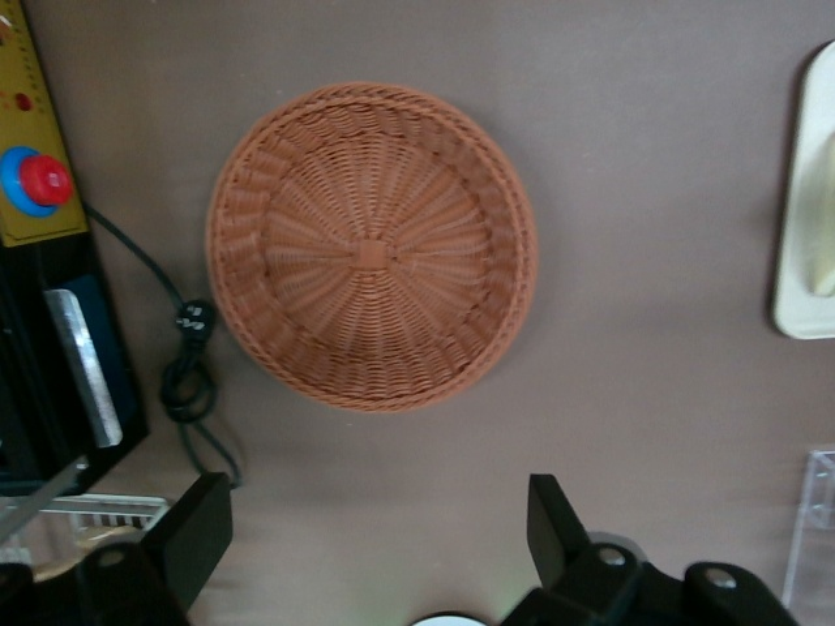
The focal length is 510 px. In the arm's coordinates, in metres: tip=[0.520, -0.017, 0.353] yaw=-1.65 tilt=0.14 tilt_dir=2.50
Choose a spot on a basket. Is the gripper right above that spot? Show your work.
Basket: at (371, 248)
Spot straight below the gripper: (431, 275)
Offset right in the image ≈ -0.058 m
Offset up in the image ≈ 0.026 m
Image right, in the arm's axes = (cos(yaw), sin(yaw)) = (cos(-1.65), sin(-1.65)) = (-0.079, -0.997)
Image up, in the arm's axes = (-sin(yaw), cos(yaw)) = (0.997, -0.079)
Move = offset right × image right + offset up × image up = -0.058 × (-0.079, -0.997) + 0.026 × (0.997, -0.079) = (0.031, 0.056) m
Target = tip + move = (0.520, -0.017) + (0.031, 0.056) = (0.551, 0.039) m
Distance to move = √(0.031² + 0.056²) = 0.064 m
Lined up (within 0.02 m)? 0.064 ≥ 0.02, so no
